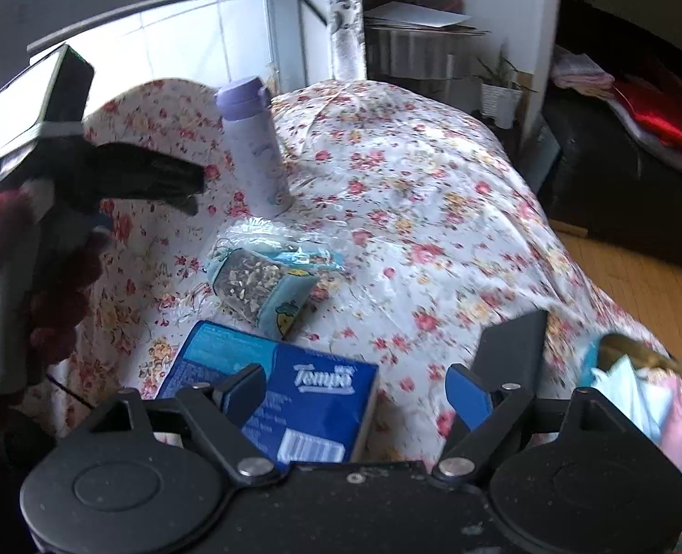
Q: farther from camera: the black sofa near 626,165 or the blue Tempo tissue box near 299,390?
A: the black sofa
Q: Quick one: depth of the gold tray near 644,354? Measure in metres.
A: approximately 0.257 metres
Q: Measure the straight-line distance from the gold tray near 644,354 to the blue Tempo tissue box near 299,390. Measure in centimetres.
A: approximately 36.0 centimetres
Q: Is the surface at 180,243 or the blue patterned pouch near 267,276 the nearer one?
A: the blue patterned pouch near 267,276
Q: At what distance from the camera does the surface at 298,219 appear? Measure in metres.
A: approximately 0.436 metres
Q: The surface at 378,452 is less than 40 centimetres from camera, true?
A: yes
